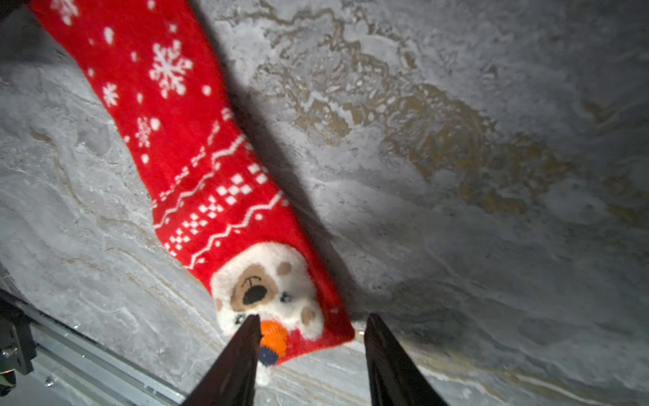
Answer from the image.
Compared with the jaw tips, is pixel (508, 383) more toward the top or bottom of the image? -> bottom
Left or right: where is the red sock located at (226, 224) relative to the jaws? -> left
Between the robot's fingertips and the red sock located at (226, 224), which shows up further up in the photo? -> the red sock located at (226, 224)
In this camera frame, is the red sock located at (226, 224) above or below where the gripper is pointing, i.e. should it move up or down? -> up
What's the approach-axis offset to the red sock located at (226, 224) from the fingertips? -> roughly 3.1 cm
